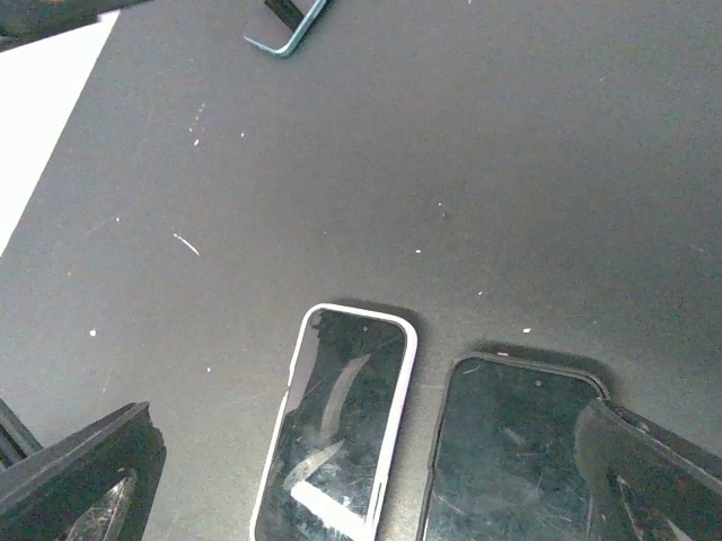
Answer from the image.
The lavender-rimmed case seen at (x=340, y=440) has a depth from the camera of 24.9 centimetres.
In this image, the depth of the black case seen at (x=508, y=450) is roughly 21.5 centimetres.
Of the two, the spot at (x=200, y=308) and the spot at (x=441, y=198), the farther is the spot at (x=200, y=308).
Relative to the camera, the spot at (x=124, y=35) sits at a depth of 54.9 centimetres.
